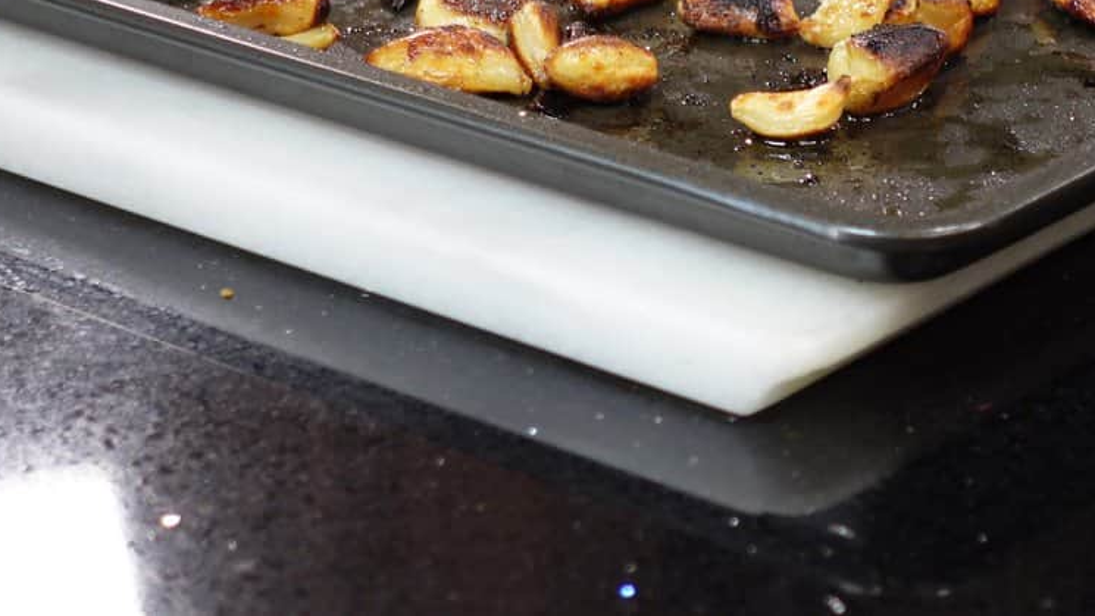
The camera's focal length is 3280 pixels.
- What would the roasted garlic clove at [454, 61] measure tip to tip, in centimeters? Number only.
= 3.2
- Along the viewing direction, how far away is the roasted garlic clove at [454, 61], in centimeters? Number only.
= 64.0
